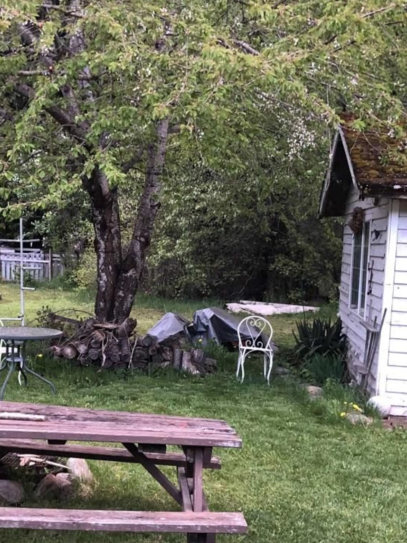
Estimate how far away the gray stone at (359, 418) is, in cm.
641.0
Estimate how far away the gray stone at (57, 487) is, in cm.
433.2
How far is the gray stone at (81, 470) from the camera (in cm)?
462.1
